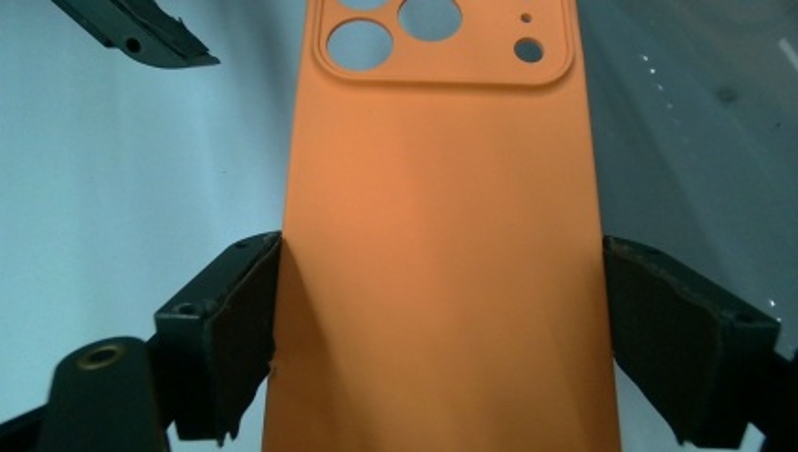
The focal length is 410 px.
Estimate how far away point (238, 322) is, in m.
0.065
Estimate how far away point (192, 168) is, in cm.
17.1
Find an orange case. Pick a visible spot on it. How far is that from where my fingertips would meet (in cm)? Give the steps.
Where the fingertips would meet: at (430, 249), depth ≈ 11.2 cm
Orange case: at (445, 355), depth ≈ 7.6 cm
Ahead = object depth − fingertip depth = 7.6 − 11.2 = -3.6 cm
Right of the fingertips ≈ 0.0 cm
Down from the fingertips ≈ 1.7 cm
Distance = √(ahead² + right² + down²) = √((-3.6)² + 0.0² + 1.7²) = 4.0 cm
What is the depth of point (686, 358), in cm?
6.3
